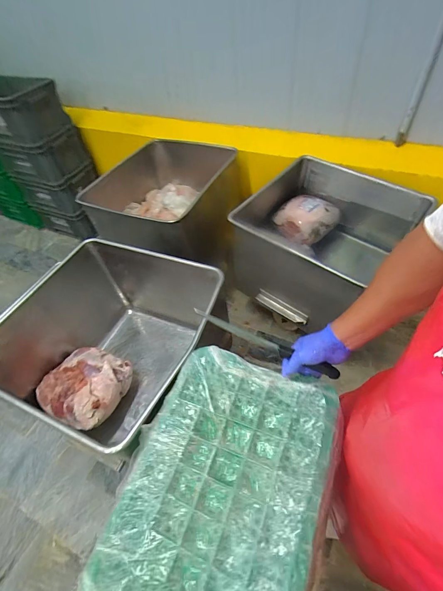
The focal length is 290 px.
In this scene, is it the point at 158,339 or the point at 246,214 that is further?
the point at 158,339

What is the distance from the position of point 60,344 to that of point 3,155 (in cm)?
140.1

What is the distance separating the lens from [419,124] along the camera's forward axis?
1.16 metres

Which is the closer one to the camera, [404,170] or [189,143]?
[404,170]

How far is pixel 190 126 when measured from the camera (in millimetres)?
1741

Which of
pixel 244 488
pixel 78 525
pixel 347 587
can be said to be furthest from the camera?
pixel 78 525

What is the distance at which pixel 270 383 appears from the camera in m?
0.65

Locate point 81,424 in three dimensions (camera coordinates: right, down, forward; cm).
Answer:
(-51.9, 48.0, 108.8)

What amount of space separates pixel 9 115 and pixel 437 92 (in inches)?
80.10

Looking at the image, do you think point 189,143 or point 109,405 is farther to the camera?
point 189,143

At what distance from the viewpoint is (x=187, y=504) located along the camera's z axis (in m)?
0.56

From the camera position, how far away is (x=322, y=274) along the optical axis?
3.757ft

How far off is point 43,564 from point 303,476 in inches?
47.21

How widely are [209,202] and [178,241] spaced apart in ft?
0.87

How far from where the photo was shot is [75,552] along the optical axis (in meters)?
1.12

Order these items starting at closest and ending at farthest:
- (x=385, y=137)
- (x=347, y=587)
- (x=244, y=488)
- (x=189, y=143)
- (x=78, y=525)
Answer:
(x=244, y=488) < (x=347, y=587) < (x=78, y=525) < (x=385, y=137) < (x=189, y=143)

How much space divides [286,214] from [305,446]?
3.631 ft

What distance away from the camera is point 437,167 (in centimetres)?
122.2

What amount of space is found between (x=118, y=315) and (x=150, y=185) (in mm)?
1020

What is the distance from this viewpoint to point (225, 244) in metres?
1.68

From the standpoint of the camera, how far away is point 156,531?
53.6cm

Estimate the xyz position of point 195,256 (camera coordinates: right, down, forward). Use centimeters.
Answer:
(-14.8, -22.4, 167.2)

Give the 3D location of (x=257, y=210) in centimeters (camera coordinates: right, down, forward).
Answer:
(16.1, -38.8, 133.2)
